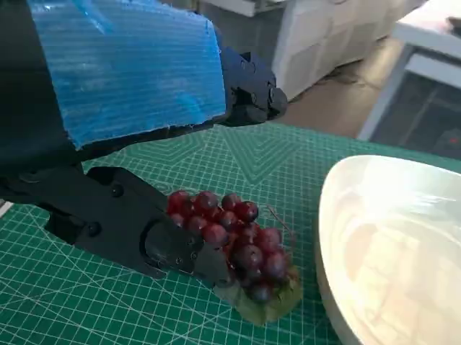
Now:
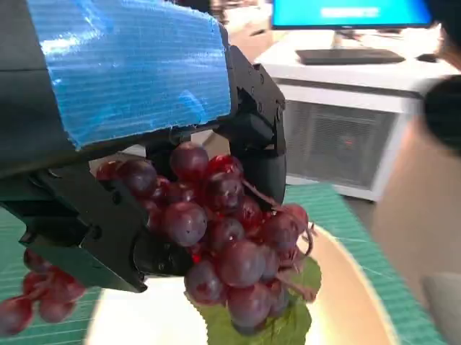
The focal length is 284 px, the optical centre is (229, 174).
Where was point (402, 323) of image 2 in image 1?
out of view
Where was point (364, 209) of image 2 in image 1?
hidden
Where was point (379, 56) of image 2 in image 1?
out of view
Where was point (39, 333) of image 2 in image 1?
hidden
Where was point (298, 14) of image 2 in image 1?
out of view
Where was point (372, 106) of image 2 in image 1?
out of view
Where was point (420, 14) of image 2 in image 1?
out of view
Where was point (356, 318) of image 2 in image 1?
out of view
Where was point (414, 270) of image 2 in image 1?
out of view
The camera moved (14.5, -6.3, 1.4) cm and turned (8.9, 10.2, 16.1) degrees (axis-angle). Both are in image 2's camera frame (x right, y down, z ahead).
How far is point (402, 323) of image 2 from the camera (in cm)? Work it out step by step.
Match in image 1: out of view, so can't triangulate
Estimated depth ~ 27.8 cm
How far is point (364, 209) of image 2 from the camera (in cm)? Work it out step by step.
Match in image 1: hidden, so can't triangulate
Estimated depth ~ 158.6 cm
